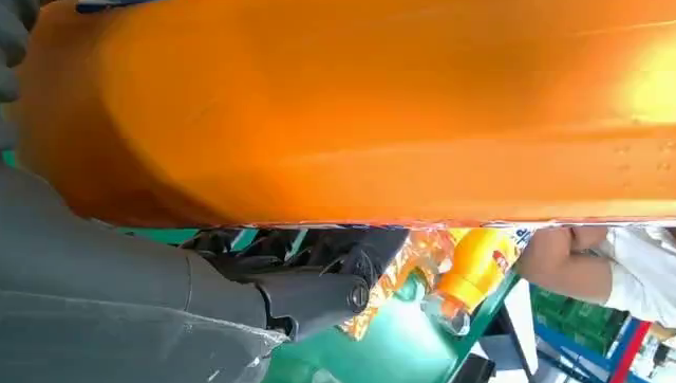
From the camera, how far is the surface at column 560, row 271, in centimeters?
The surface at column 560, row 271 sits about 77.2 centimeters away.
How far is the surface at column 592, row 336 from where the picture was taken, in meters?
Around 2.522 meters.
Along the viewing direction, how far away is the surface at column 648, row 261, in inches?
The depth is 29.6 inches.
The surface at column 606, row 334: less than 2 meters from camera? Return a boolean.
False
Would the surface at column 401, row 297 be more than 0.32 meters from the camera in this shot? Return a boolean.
True
